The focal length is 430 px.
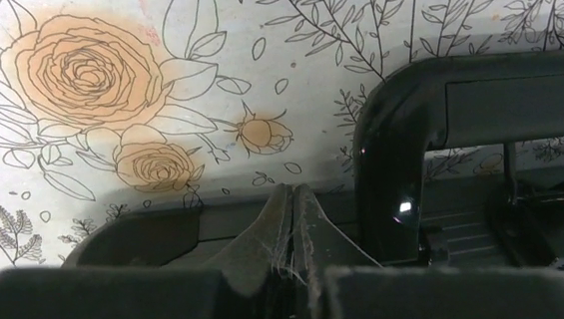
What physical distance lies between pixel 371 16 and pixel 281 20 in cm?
2.6

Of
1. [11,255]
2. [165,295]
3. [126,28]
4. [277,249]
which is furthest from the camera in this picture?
[11,255]

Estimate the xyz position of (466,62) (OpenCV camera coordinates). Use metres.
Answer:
(0.053, -0.028, 0.121)

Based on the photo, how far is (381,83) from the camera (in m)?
0.125

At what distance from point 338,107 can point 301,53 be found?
0.026 metres

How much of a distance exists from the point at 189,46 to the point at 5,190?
0.284 ft

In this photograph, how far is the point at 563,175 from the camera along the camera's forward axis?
157 millimetres

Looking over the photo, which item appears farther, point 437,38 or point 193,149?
point 193,149

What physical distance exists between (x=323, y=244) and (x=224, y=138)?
2.62 inches

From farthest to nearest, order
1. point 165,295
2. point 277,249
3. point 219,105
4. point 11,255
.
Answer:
point 11,255 → point 219,105 → point 277,249 → point 165,295

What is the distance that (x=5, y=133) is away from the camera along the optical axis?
0.131 metres

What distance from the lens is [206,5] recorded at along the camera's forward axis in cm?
10.9

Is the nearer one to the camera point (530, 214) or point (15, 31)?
point (15, 31)

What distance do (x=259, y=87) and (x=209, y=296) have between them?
10.3 centimetres

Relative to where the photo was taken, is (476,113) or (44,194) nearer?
(476,113)

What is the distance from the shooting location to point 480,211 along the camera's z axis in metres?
0.155

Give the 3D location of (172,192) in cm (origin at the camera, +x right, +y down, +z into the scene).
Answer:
(-4.1, 1.2, 16.3)

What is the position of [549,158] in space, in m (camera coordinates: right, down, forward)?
(0.116, -0.001, 0.182)

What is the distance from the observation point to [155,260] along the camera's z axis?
0.144 metres

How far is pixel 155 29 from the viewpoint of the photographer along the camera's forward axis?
112mm

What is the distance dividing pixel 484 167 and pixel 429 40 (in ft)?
0.256

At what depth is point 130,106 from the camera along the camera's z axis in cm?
13.0

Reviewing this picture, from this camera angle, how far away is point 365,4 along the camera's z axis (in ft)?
0.378
